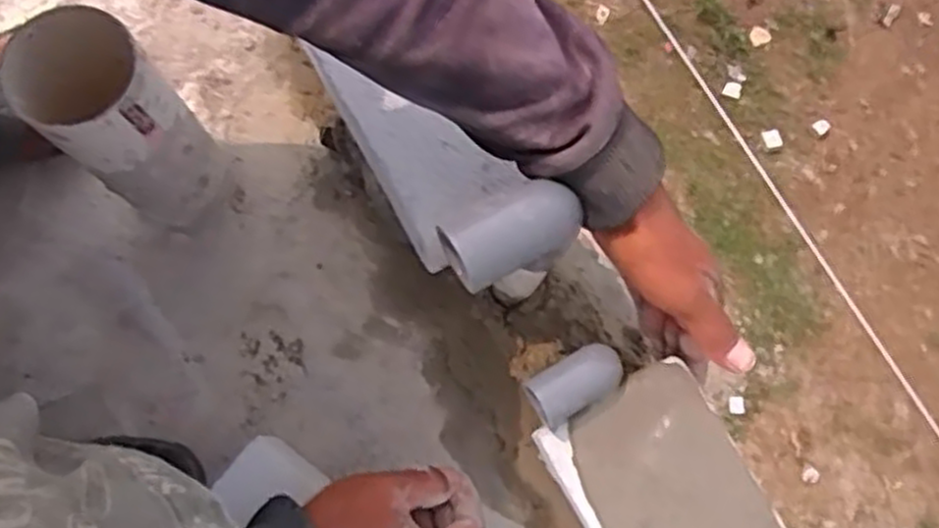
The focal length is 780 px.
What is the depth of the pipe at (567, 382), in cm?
44.7
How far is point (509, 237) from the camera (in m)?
0.39
